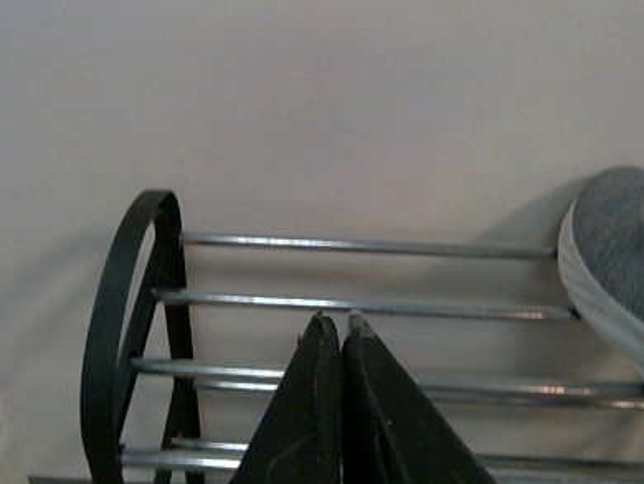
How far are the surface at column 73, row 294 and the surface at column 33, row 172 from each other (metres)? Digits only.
0.11
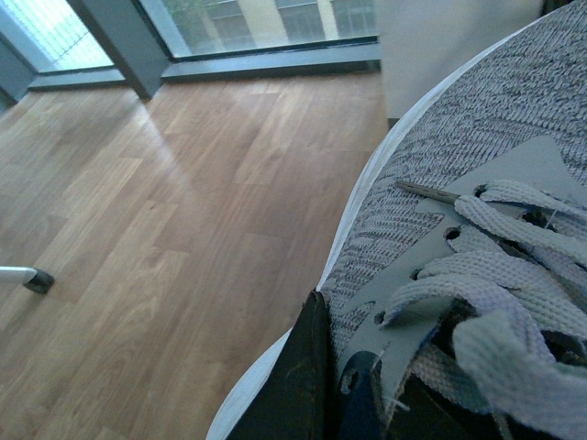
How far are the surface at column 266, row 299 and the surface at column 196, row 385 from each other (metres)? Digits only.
0.19
